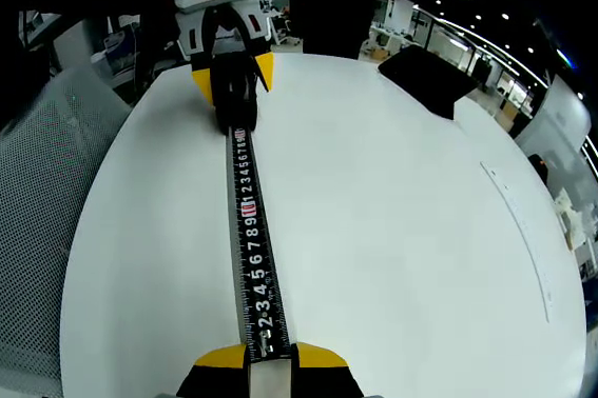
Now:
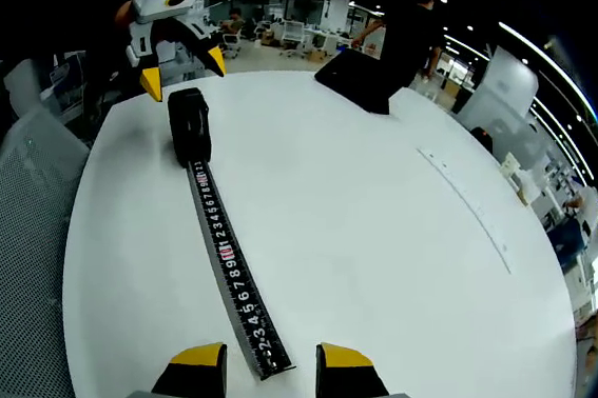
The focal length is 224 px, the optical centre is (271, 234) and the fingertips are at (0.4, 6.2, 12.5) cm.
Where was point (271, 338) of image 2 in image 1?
[276, 318]
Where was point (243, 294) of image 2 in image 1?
[257, 271]
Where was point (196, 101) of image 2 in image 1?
[246, 65]
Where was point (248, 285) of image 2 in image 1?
[266, 262]
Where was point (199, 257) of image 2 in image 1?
[220, 225]
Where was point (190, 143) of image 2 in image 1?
[234, 111]
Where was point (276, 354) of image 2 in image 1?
[276, 336]
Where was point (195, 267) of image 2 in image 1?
[212, 238]
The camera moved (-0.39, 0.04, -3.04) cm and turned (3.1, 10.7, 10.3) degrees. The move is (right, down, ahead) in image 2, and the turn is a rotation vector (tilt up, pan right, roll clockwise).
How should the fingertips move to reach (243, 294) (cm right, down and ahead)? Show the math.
Match in image 1: (257, 271)
Lens distortion: too large to triangulate
Estimated depth ≈ 16.8 cm
Right of the camera ≈ -2.2 cm
Down from the camera ≈ 4.7 cm
From the fingertips = (right, down, depth) - fingertips = (-2.2, 4.7, 16.8) - (0.4, 6.2, 12.5) = (-2.6, -1.5, 4.3) cm
Between the fingers? no
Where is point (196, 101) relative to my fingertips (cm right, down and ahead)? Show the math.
Match in image 1: (246, 65)
Lens distortion: too large to triangulate
Estimated depth ≈ 22.4 cm
Right of the camera ≈ -9.0 cm
Down from the camera ≈ -16.0 cm
From the fingertips = (right, down, depth) - fingertips = (-9.0, -16.0, 22.4) - (0.4, 6.2, 12.5) = (-9.4, -22.2, 9.9) cm
Between the fingers? no
